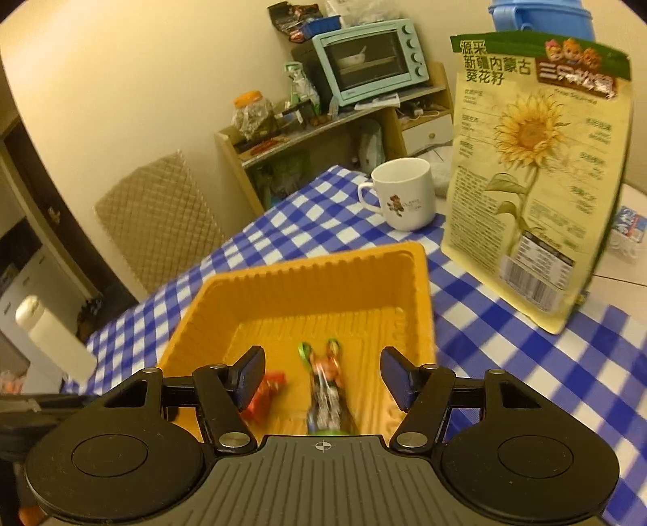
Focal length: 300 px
Is the spot at x=159, y=143 at a shallower depth than the spot at x=551, y=329?

No.

Need the closer of the spot at x=383, y=129 and the spot at x=569, y=309 to the camera.

The spot at x=569, y=309.

Quick one: depth of the spot at x=201, y=172? No need to be exact. Say it as you would aloud.

One hundred seventeen centimetres.

What depth does the camera see the spot at x=298, y=157 at? No need to be exact. Say it as you would aloud.

One hundred thirty centimetres.

